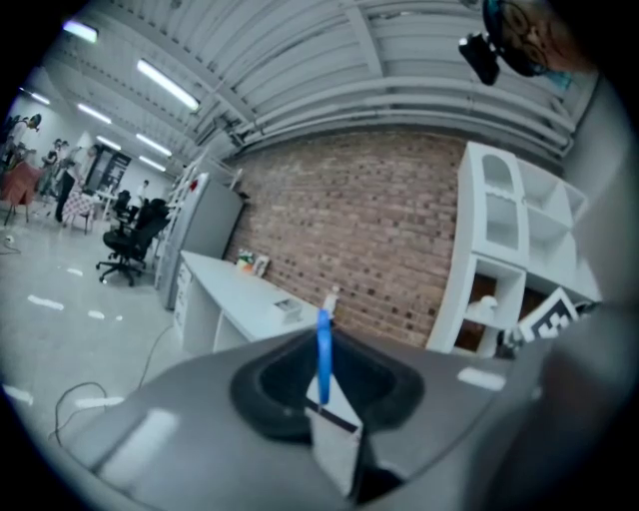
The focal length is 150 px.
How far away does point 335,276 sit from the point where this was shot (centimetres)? About 101.7cm from the camera.
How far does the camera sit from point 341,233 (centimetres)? About 107.1cm from the camera.
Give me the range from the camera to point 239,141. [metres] 1.951m or so.
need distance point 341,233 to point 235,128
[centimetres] Best guess: 254.8cm.
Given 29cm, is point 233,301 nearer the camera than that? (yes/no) no
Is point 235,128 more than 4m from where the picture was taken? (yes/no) no
